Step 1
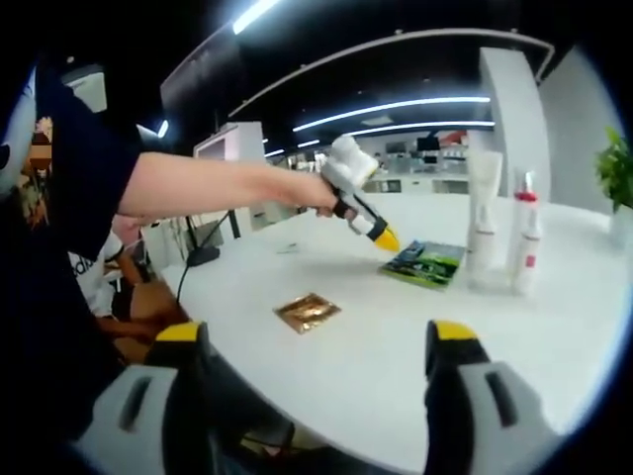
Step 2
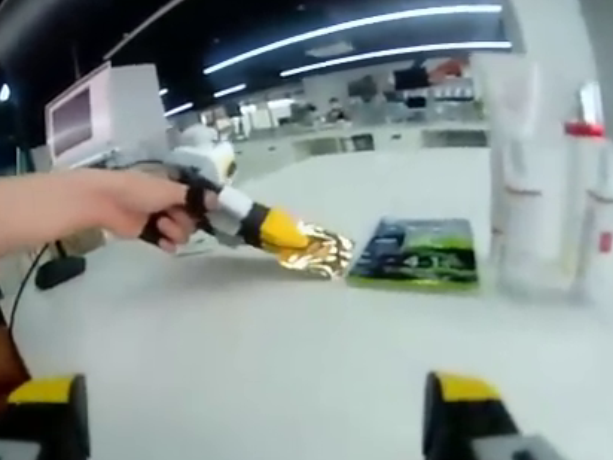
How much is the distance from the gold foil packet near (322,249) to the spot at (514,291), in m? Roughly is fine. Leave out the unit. 0.18
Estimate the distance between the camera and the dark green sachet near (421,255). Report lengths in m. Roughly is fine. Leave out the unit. 0.28
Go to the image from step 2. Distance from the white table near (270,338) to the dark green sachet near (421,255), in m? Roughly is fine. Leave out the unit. 0.16
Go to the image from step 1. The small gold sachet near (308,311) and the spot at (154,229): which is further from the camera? spot at (154,229)
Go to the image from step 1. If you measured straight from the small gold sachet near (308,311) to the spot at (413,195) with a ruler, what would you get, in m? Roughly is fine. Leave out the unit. 0.94
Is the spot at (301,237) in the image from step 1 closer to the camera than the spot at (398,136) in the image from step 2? Yes
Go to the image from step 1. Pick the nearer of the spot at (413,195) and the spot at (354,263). spot at (354,263)
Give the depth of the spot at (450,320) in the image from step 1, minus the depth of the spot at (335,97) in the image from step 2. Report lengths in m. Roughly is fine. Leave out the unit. -4.32
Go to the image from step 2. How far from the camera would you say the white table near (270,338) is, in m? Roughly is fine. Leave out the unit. 0.21
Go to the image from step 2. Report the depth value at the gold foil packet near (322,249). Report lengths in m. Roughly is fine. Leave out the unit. 0.30
